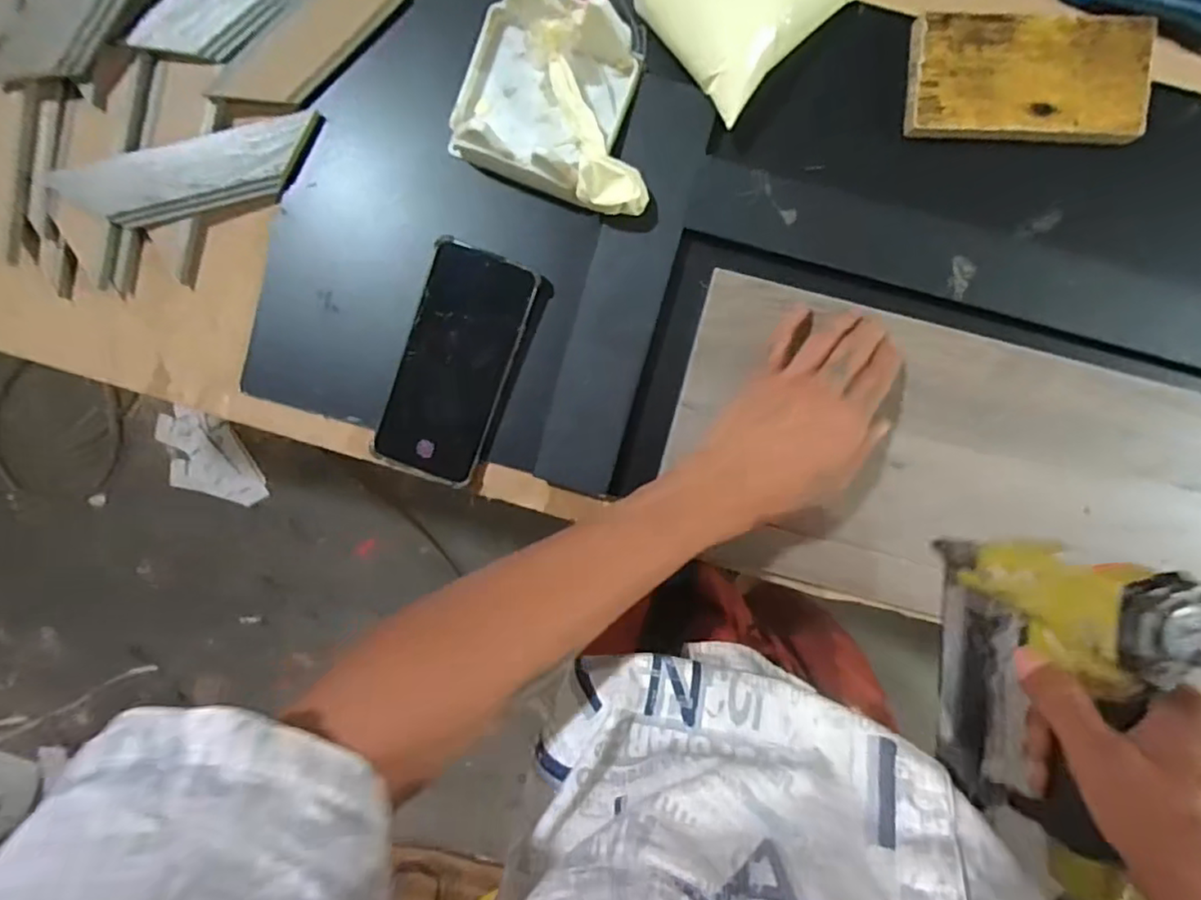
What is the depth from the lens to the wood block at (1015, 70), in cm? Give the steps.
Edges: (907, 74), (1150, 81)
True size across the line of sight ≈ 16.4 cm
Apparent size = √((1150 - 907)² + (81 - 74)²) = 243 px
Focal length ≈ 620 px
Distance = focal length · true size / apparent size = 620 · 16.4 / 243 = 41.8 cm
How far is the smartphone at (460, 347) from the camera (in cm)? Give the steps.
Edges: (497, 255), (419, 476)
True size across the line of sight ≈ 16.6 cm
Apparent size = √((497 - 419)² + (476 - 255)²) = 234 px
Distance = focal length · true size / apparent size = 620 · 16.6 / 234 = 44.0 cm
